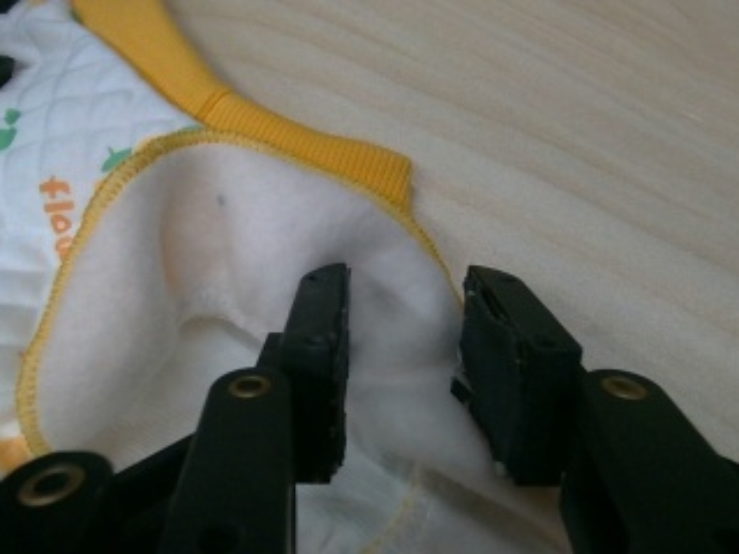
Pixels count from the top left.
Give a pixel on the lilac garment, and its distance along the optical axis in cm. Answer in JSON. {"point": null, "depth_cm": null}
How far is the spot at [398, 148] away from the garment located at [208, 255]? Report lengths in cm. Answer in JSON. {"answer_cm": 5.9}
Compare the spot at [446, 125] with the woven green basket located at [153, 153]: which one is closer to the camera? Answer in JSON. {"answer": null}
